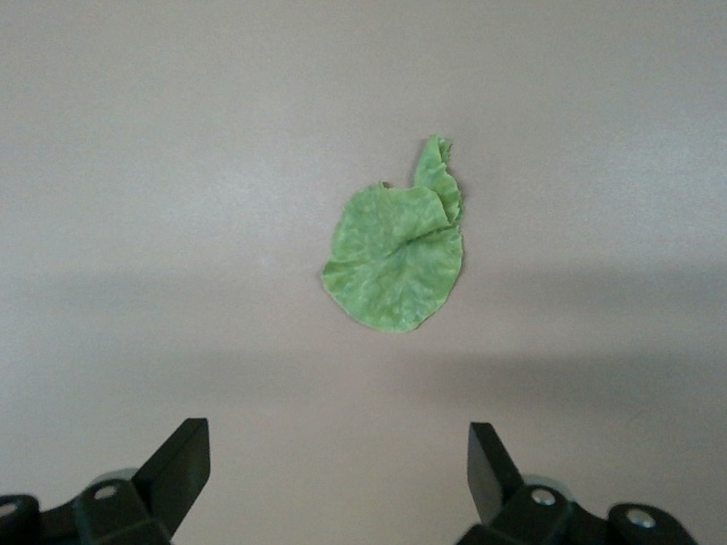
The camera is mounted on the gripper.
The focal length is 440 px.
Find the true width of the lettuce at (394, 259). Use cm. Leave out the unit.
10.0
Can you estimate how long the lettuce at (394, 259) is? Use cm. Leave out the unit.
15.5
